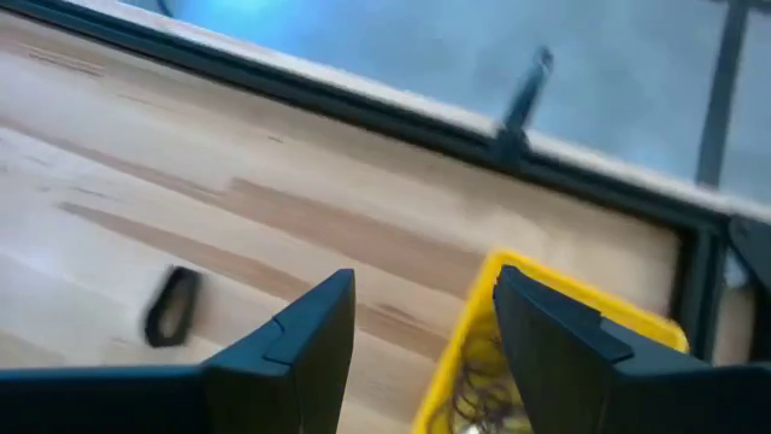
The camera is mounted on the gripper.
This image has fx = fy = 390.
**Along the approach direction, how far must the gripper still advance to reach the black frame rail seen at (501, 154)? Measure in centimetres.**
17.8

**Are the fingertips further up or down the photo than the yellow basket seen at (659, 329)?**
up

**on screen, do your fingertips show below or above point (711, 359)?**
above

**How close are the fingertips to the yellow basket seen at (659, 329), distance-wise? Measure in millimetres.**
176

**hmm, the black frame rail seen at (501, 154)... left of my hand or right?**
right

